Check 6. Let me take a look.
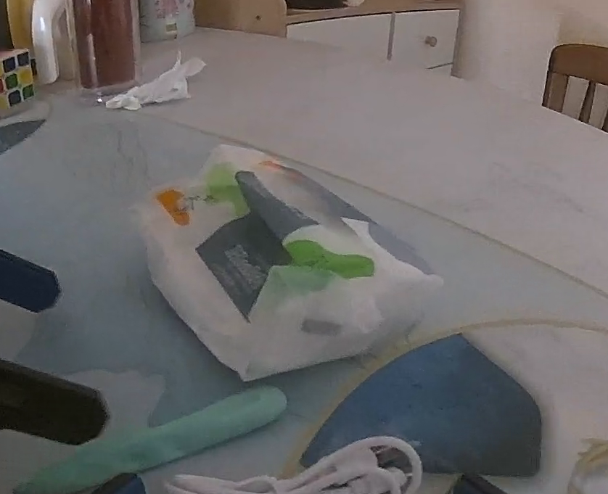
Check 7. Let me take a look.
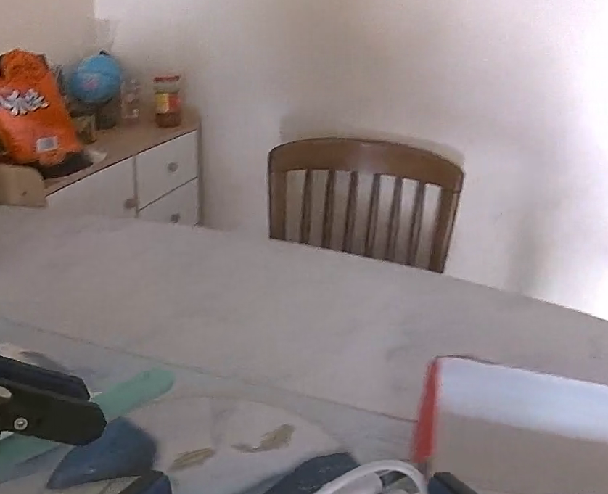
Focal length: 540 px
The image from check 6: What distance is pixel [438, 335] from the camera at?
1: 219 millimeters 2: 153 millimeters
1
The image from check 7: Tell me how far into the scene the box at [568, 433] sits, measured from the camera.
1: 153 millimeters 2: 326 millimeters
2
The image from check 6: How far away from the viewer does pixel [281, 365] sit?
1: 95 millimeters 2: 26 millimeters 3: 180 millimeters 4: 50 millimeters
3
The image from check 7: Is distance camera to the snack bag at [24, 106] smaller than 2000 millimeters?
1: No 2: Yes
2
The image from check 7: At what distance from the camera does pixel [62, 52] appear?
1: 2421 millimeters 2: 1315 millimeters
2
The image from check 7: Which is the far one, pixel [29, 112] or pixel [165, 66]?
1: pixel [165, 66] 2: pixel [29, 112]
1
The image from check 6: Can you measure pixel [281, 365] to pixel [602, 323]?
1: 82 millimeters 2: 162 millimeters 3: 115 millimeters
2
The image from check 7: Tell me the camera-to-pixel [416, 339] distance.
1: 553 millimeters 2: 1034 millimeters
1
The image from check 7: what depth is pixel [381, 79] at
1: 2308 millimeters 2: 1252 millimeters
2
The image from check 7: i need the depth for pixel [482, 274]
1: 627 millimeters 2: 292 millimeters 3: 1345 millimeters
3
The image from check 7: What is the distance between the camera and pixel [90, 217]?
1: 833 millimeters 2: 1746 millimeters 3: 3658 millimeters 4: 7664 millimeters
1
